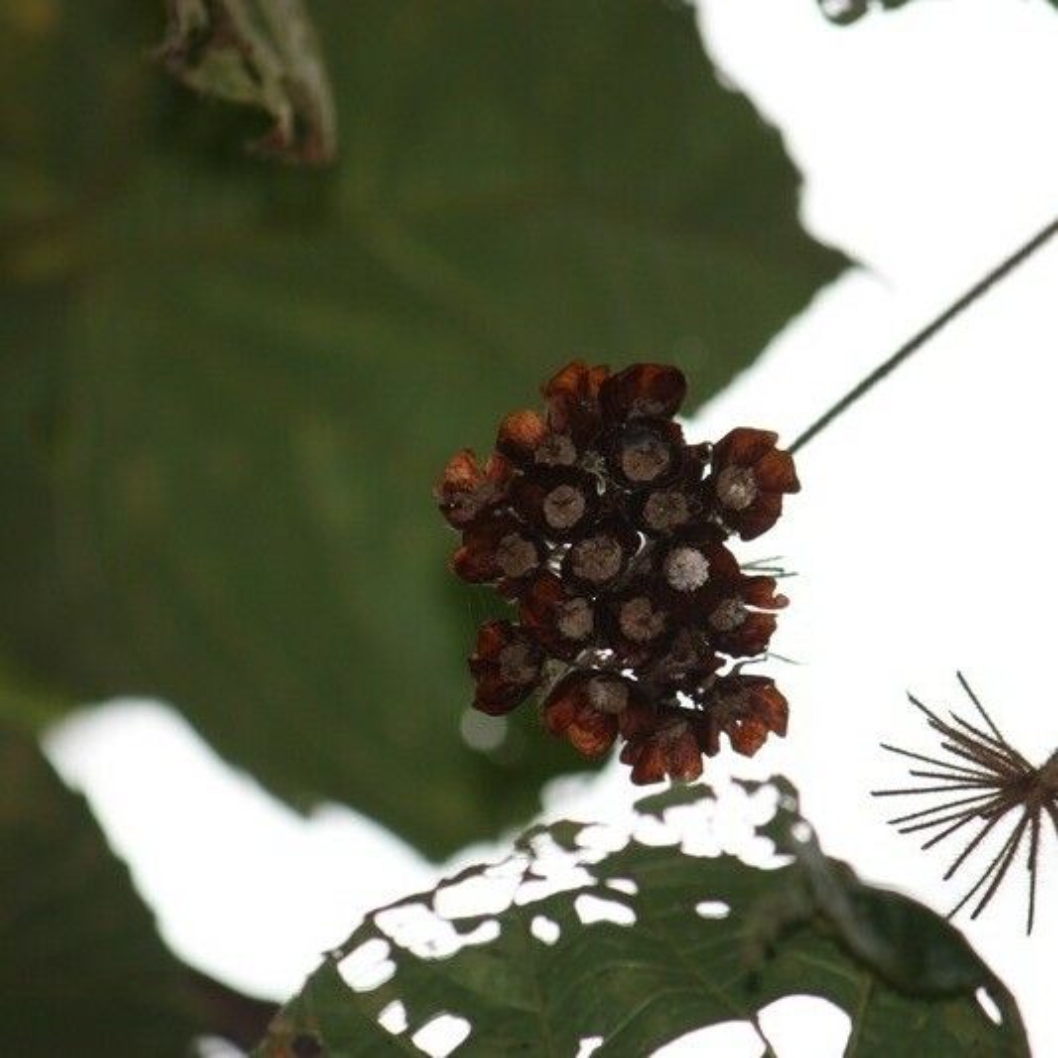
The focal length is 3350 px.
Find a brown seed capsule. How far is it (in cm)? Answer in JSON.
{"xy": [622, 570], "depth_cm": 32.8}
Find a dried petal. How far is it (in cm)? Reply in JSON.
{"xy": [751, 481], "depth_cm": 32.9}
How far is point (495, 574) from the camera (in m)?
0.331
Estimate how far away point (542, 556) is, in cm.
33.0
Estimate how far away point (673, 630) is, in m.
0.328
